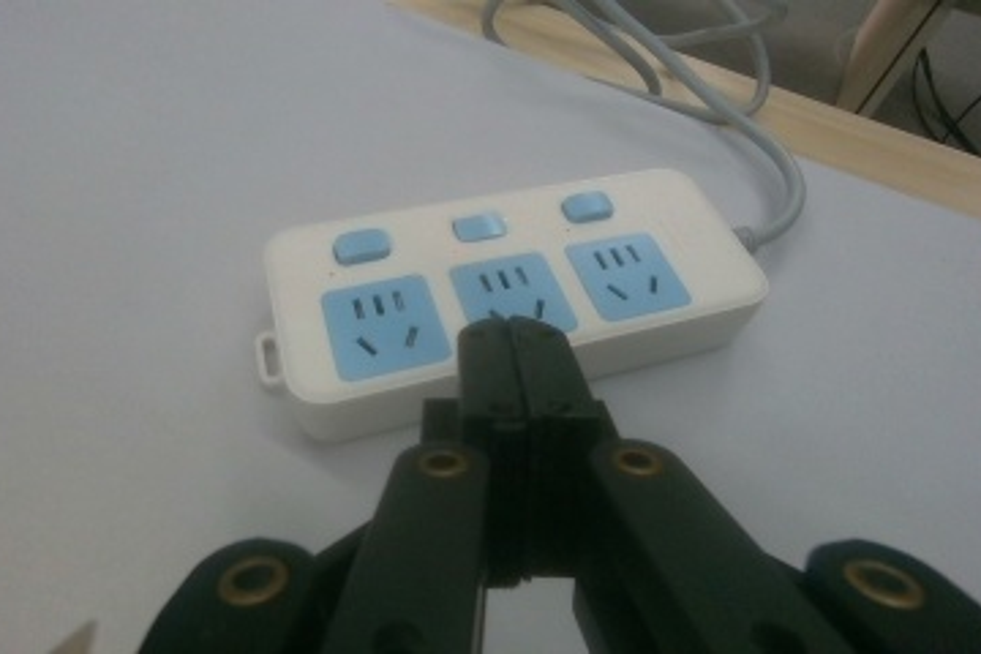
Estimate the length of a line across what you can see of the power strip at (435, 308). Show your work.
Real size ≈ 17.5 cm
Endpoints: (257, 347), (739, 243)
Size in the image = √((739 − 257)² + (347 − 243)²) = 493 px
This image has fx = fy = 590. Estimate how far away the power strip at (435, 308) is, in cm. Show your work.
Depth = focal length × real size ÷ size in the image = 590 × 17.5 ÷ 493 = 20.9 cm
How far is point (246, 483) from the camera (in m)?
0.18
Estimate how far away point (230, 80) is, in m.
0.29
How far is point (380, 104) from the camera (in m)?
0.29
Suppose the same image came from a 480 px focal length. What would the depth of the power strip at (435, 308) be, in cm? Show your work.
Depth = focal length × real size ÷ size in the image = 480 × 17.5 ÷ 493 = 17.0 cm
